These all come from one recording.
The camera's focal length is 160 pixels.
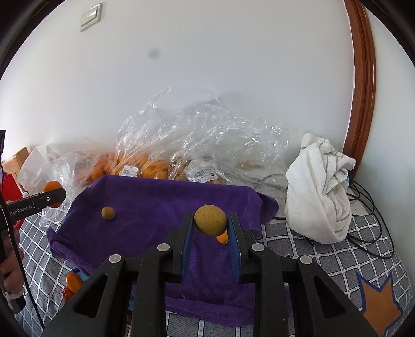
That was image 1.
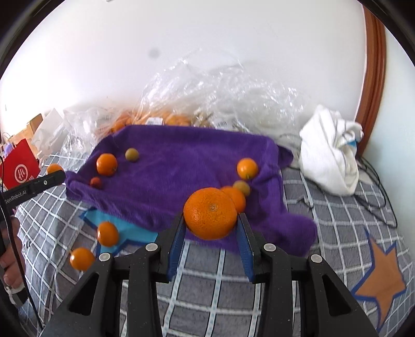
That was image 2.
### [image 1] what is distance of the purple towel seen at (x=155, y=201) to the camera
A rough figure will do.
About 30 cm

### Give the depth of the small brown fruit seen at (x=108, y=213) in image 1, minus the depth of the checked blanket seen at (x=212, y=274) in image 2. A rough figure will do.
10 cm

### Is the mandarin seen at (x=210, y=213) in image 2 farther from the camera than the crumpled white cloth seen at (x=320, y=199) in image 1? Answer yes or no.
No

